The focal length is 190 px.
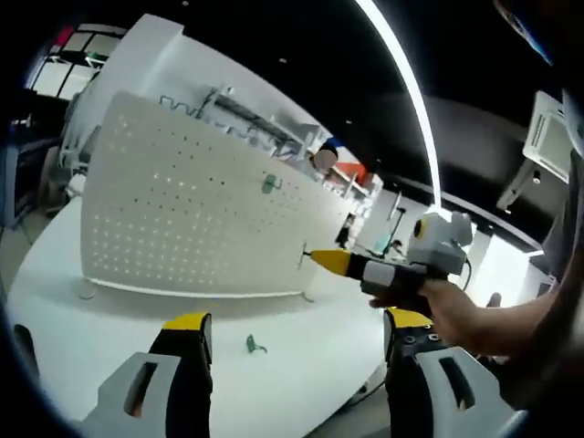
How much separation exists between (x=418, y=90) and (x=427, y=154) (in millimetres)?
2034

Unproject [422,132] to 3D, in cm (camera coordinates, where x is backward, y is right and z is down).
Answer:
(-234.4, 201.3, -142.9)

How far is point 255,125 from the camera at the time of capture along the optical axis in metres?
2.650

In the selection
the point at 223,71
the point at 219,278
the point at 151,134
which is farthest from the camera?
the point at 223,71

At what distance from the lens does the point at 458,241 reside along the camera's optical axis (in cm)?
15.8

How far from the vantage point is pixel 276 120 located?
9.469ft

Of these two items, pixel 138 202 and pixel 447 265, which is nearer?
pixel 447 265

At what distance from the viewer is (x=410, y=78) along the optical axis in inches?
46.80

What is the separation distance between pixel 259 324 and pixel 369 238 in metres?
5.003

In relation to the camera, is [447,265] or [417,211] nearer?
[447,265]

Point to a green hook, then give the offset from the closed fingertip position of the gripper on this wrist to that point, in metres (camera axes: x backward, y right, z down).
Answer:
(268, 183), offset (-0.295, -0.055, -0.136)

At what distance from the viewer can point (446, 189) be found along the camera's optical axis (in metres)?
3.628

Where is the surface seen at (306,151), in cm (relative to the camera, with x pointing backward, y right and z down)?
(-276.0, 16.6, -107.4)

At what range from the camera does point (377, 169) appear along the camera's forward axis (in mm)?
4655

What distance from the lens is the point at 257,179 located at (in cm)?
39.9

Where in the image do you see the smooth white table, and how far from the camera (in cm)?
(301, 369), 32.9 cm

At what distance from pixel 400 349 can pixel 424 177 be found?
496.0 centimetres

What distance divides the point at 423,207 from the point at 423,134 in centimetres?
354.8

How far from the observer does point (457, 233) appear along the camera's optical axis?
15.6 cm

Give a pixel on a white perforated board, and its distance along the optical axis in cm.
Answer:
[172, 228], 32.0 cm
